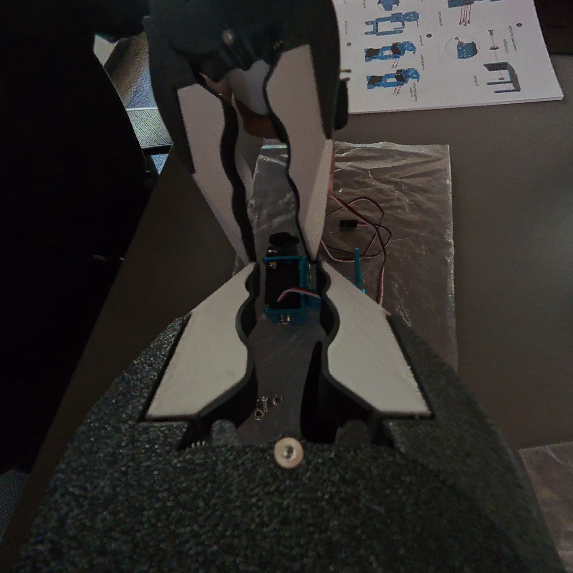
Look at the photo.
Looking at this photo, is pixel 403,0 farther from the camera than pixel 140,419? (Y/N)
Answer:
Y.
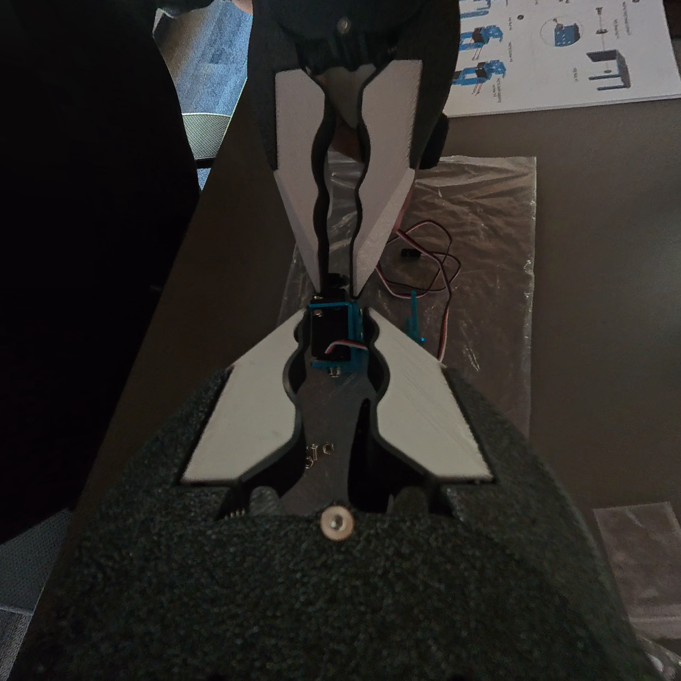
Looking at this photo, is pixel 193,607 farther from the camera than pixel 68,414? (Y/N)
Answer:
N.
